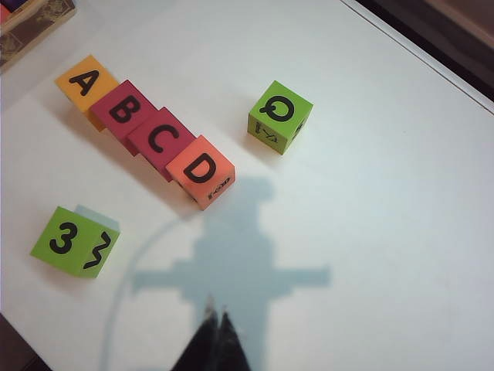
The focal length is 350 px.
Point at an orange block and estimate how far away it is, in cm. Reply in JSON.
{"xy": [204, 173], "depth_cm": 35.4}
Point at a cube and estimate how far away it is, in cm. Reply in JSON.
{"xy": [279, 115], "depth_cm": 37.5}
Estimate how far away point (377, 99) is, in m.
0.442
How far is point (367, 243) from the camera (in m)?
0.393
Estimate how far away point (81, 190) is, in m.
0.396
